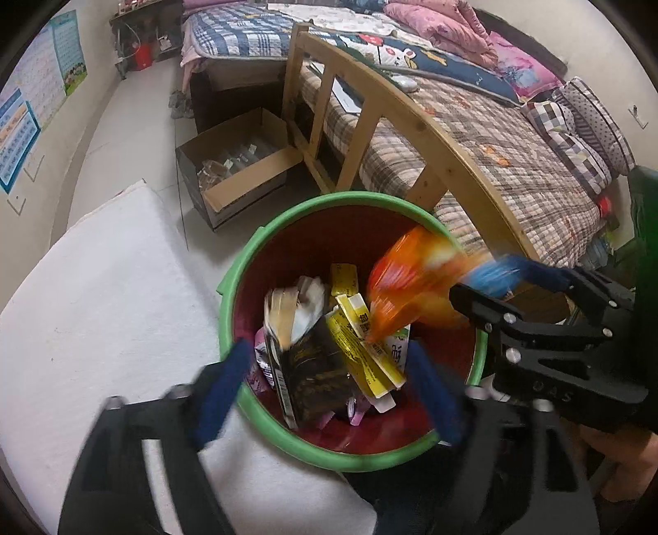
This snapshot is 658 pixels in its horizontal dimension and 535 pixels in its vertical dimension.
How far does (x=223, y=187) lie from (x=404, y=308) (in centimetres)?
55.0

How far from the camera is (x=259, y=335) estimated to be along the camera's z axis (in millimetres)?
253

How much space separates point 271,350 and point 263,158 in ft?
2.069

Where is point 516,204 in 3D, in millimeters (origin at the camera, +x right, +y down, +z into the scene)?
(407, -158, 428)

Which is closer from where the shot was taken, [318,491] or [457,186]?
[318,491]

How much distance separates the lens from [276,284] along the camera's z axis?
290 millimetres

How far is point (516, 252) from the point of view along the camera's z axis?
210 millimetres

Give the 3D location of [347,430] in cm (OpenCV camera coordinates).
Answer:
(1.8, 16.1, 23.0)

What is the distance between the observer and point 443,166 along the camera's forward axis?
0.859ft

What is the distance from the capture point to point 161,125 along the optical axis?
890 mm

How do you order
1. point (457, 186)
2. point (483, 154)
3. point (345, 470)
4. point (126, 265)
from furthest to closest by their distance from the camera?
point (483, 154), point (457, 186), point (126, 265), point (345, 470)

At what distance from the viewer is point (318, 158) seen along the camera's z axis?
0.604 metres

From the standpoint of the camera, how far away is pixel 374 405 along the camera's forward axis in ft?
0.841

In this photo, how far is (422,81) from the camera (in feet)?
2.083

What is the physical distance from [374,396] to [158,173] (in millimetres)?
1053

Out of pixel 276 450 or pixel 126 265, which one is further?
pixel 126 265

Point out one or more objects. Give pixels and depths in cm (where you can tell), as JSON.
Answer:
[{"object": "open cardboard box", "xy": [243, 164]}, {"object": "dark carton", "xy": [306, 362]}, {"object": "wooden bed footboard", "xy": [411, 136], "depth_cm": 28.8}]

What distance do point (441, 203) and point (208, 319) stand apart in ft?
1.077
